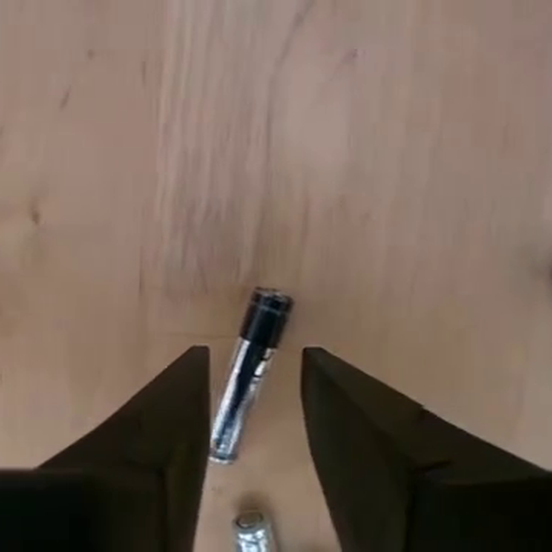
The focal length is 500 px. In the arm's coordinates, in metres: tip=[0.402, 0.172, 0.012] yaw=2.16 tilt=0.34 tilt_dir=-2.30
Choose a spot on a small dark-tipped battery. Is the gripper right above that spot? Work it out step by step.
Small dark-tipped battery: pixel (247, 376)
Going straight down, the gripper lands at: (266, 362)
Error right in the image ≈ -0.005 m
Error up in the image ≈ -0.004 m
Image right, in the arm's axes = (cos(yaw), sin(yaw)) = (cos(2.16), sin(2.16)) = (-0.556, 0.831)
Image up, in the arm's axes = (-sin(yaw), cos(yaw)) = (-0.831, -0.556)
Move = error right · image right + error up · image up = -0.005 · (-0.556, 0.831) + (-0.004) · (-0.831, -0.556) = (0.006, -0.002) m
Target = tip + move = (0.402, 0.172) + (0.006, -0.002) = (0.408, 0.170) m
Length of the move = √(0.006² + (-0.002)²) = 0.006 m
Lined up (within 0.02 m)? 0.006 < 0.02, so yes
